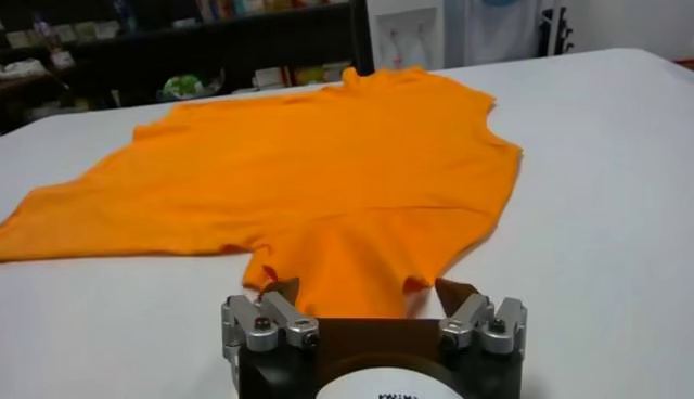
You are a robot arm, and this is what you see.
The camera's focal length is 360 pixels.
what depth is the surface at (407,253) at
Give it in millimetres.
251 mm
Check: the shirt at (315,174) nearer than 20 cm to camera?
no
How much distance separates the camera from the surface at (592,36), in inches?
66.5 in
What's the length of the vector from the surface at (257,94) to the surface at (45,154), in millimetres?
370 mm
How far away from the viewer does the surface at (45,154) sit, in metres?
0.595 m
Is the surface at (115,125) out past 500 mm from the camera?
yes
